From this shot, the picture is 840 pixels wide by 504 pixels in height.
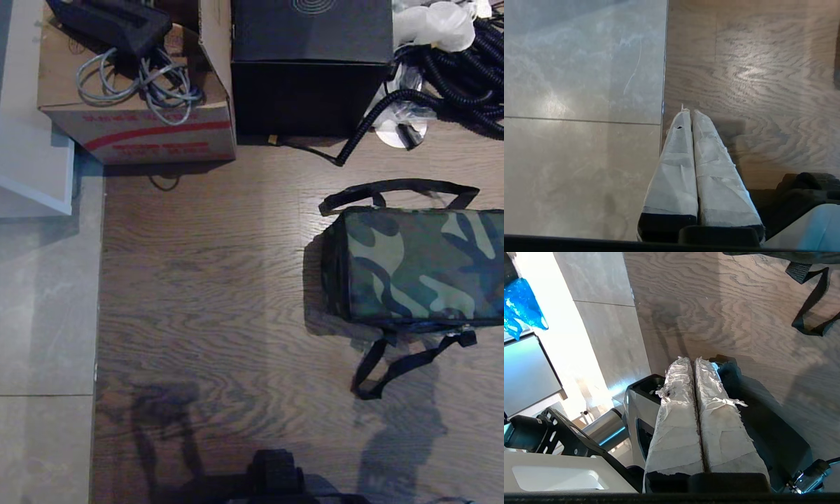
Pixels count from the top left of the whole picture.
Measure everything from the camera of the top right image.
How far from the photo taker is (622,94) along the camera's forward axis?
0.594 m

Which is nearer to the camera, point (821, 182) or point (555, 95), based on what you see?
point (821, 182)

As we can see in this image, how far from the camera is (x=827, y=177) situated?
50.1 cm

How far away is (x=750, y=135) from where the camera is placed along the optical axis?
23.25 inches

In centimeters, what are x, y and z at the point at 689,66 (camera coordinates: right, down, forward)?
(4.6, -15.6, 59.0)

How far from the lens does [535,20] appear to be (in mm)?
595

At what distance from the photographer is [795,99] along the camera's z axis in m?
0.586

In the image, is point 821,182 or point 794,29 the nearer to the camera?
point 821,182

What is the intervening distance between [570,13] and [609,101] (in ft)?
0.834

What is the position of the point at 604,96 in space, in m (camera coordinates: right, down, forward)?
(-0.178, -0.078, 0.594)

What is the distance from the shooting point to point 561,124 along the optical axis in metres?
0.598

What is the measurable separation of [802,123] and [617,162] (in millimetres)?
497

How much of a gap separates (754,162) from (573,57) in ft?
1.824

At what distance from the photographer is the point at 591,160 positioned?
0.598 meters

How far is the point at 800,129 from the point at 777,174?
0.134 m

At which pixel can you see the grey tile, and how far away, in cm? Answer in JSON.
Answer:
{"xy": [550, 105], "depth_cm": 59.8}

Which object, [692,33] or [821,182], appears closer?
[821,182]

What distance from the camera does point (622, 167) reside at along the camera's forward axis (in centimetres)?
59.7
